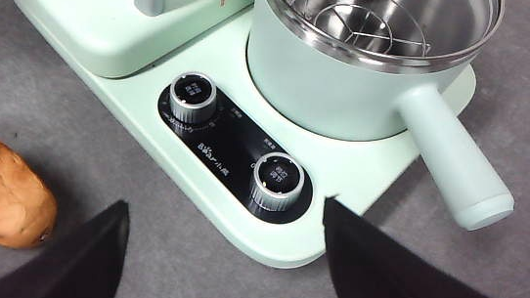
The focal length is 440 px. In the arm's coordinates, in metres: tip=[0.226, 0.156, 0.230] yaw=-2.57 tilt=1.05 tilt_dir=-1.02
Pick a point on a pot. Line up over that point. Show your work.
Pot: at (357, 50)
Spot straight below the gripper: below the image
Gap right in the image ~ 0.077 m
Gap up in the image ~ 0.131 m
Image right, in the arm's axes = (cos(yaw), sin(yaw)) = (cos(-2.57), sin(-2.57)) = (-0.841, -0.541)
Image up, in the arm's axes = (-sin(yaw), cos(yaw)) = (0.541, -0.841)
Move = gap right * image right + gap up * image up = 0.077 * (-0.841, -0.541) + 0.131 * (0.541, -0.841) = (0.006, -0.152) m
New position = tip + move = (0.226, 0.156) + (0.006, -0.152) = (0.232, 0.004) m
Distance to move = sqrt(0.006**2 + (-0.152)**2) = 0.152 m
Lined up already (within 0.02 m)? 0.152 >= 0.02, so no
